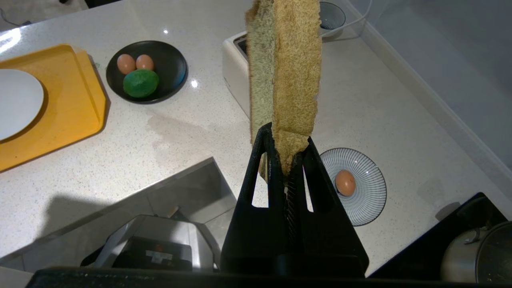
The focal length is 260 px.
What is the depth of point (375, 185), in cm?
60.3
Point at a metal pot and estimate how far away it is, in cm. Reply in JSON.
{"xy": [477, 259], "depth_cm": 45.0}
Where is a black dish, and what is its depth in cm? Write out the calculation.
Position in the image: (171, 70)
Edges: (106, 72), (187, 72)
Apparent size = 187 - 106 = 81 px
Actual size: about 20.8 cm
Depth = focal length * actual size / apparent size = 260 * 20.8 / 81 = 66.8 cm
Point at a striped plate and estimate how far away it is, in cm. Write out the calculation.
Position in the image: (363, 204)
Edges: (343, 148), (375, 218)
Apparent size = sqrt((375 - 343)^2 + (218 - 148)^2) = 77 px
Actual size: about 17.3 cm
Depth = focal length * actual size / apparent size = 260 * 17.3 / 77 = 58.4 cm
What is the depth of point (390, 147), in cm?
66.8
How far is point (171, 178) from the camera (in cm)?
59.6
